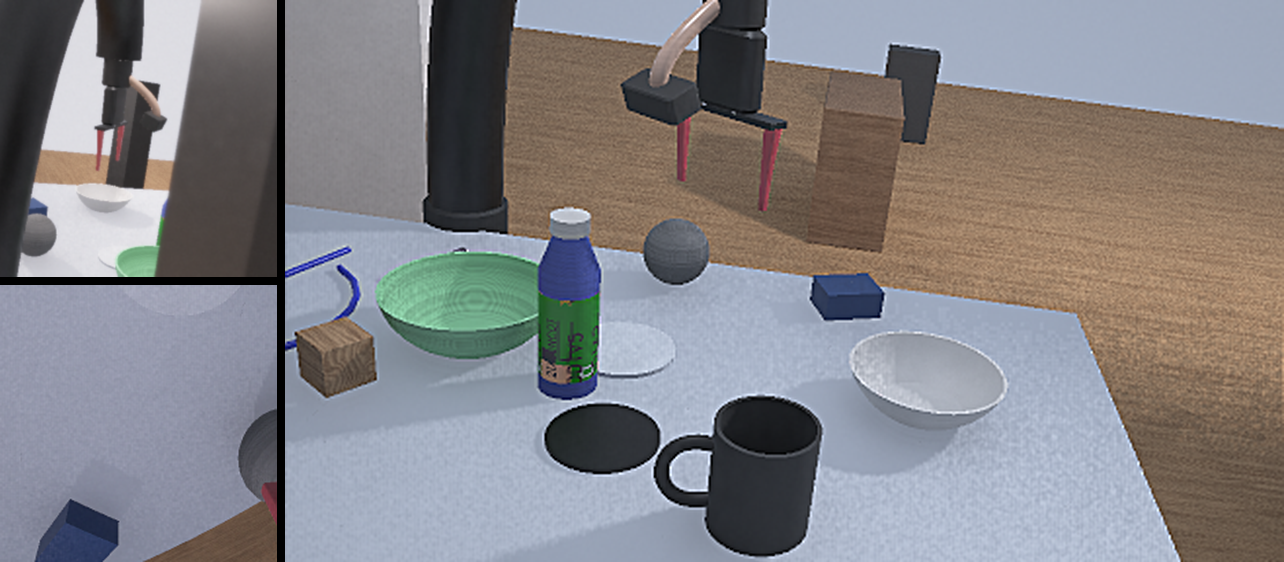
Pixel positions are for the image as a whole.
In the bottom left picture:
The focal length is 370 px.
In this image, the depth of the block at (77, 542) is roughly 270 millimeters.
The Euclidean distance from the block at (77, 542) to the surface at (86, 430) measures 89 millimeters.
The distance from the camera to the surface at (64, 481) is 276 millimeters.
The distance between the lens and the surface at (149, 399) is 245 millimeters.
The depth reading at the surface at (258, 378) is 241 millimeters.
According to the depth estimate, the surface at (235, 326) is 223 millimeters from the camera.
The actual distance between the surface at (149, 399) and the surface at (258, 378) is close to 77 millimeters.
